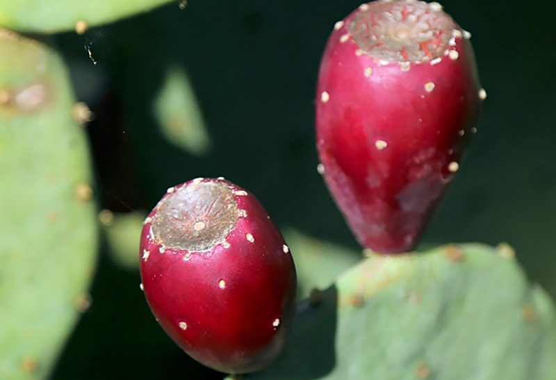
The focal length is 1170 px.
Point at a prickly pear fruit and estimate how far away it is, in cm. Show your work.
Position in the image: (218, 274)
Endpoints: (183, 184), (253, 370)
Size in the image = √((253 - 183)² + (370 - 184)²) = 199 px
Actual size ≈ 5.3 cm
Depth = focal length × actual size / size in the image = 1170 × 5.3 / 199 = 31.2 cm
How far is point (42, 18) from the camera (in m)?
0.350
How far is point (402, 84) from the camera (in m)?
0.323
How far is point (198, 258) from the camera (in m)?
0.304
